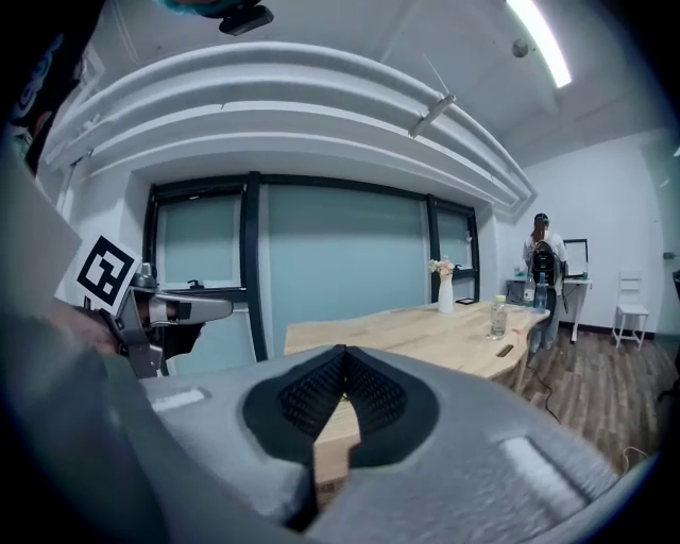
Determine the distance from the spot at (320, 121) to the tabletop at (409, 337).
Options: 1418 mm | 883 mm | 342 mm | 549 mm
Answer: 1418 mm
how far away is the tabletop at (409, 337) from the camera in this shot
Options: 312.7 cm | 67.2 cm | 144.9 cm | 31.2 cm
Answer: 67.2 cm
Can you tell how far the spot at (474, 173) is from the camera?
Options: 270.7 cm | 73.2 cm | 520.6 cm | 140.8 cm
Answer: 140.8 cm
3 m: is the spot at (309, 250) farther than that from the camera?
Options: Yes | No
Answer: No
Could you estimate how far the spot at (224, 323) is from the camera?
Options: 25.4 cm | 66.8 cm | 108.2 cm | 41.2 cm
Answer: 108.2 cm
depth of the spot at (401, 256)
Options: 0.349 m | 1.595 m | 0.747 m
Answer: 1.595 m
